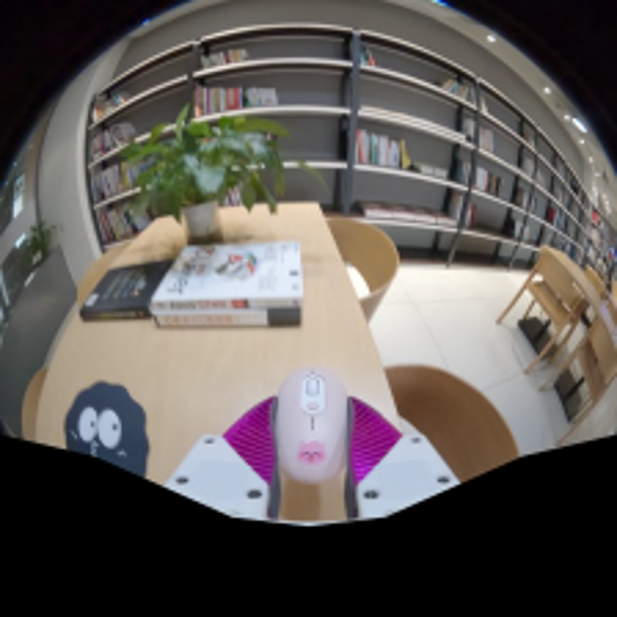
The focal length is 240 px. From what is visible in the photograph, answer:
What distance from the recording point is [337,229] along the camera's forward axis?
874 millimetres

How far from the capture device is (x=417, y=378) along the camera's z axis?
376 millimetres

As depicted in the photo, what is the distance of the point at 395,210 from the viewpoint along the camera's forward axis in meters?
1.802

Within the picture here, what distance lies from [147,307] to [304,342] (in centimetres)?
30.5

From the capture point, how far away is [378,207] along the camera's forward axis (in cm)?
180.8

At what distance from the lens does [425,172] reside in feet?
5.140

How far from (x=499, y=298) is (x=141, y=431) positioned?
2588mm

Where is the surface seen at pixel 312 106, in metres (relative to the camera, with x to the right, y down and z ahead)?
(0.027, -1.531, 1.337)

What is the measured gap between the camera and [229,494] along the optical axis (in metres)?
0.062

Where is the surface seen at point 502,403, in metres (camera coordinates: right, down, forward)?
(1.164, 0.576, 0.988)

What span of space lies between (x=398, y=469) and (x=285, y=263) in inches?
16.25

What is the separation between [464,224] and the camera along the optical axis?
1.759 meters

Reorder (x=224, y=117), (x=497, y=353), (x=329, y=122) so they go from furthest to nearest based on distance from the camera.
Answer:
(x=329, y=122), (x=497, y=353), (x=224, y=117)

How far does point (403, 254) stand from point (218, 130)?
2027mm

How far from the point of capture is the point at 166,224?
0.780 m

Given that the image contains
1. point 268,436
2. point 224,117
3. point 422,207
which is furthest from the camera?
point 422,207

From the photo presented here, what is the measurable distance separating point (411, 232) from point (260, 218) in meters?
1.889

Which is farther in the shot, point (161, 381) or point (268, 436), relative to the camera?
point (161, 381)

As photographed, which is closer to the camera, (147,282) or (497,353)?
(147,282)

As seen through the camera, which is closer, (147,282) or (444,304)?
(147,282)

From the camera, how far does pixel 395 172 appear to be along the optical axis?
150.8 centimetres

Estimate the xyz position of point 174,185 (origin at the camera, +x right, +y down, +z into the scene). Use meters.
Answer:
(-0.255, -0.231, 0.361)

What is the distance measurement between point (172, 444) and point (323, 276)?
1.391ft
